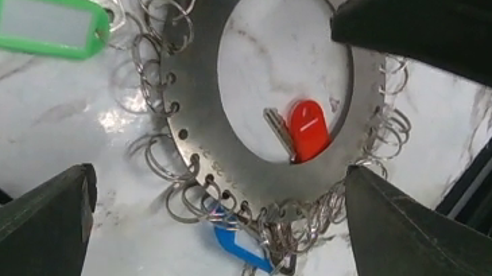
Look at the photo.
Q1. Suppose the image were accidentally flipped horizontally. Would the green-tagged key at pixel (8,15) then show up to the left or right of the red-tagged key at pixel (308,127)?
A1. Right.

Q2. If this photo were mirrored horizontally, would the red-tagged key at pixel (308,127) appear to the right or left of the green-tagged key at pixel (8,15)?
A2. Left.

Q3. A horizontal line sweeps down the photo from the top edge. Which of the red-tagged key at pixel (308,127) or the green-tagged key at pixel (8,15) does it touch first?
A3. The green-tagged key.

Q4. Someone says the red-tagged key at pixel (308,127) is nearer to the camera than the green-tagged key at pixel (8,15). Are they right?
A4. No.

